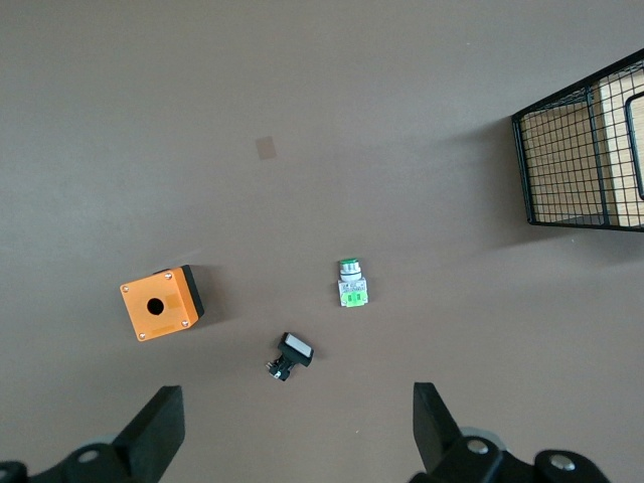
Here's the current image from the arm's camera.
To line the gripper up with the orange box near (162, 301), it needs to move 8 in left.
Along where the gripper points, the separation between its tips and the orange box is 13 in.
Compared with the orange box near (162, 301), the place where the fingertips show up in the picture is lower.
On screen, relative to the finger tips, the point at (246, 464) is lower.
